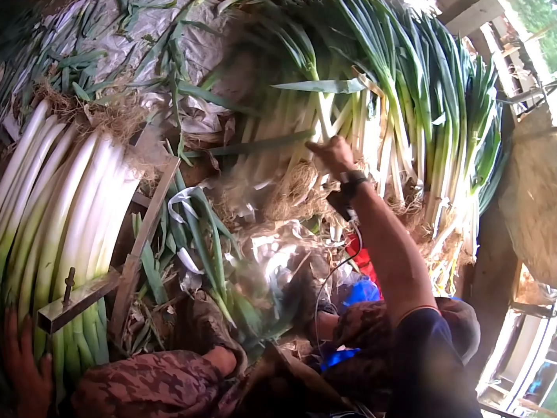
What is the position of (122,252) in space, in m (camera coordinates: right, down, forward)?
(-0.437, 0.123, 0.571)

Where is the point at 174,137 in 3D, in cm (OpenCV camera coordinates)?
(-28.7, -20.2, 60.8)

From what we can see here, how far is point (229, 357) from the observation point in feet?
1.680

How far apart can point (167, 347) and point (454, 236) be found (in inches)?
39.66

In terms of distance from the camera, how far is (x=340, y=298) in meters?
0.719

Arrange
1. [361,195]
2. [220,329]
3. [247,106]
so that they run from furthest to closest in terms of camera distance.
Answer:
[247,106] > [220,329] > [361,195]

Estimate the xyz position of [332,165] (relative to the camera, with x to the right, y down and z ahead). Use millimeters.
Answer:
(110, -88, 473)

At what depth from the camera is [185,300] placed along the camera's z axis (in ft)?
1.999

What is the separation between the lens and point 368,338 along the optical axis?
40.0 centimetres

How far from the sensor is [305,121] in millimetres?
601

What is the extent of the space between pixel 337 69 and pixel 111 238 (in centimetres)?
70.1

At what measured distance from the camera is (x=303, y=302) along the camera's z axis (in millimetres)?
643

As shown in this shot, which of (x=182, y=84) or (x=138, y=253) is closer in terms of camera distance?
(x=138, y=253)

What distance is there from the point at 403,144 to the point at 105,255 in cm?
77.5

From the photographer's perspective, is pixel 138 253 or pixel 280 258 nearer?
pixel 138 253

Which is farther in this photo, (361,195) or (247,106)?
(247,106)

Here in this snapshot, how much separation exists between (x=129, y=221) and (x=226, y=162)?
0.322m

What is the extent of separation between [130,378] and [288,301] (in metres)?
0.492

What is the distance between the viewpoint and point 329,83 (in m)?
0.549

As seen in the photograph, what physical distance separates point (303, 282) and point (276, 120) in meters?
0.455

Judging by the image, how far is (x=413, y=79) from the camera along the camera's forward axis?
58.9 centimetres

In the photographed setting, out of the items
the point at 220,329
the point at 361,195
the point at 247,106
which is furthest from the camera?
the point at 247,106

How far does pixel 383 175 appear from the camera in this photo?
2.034ft
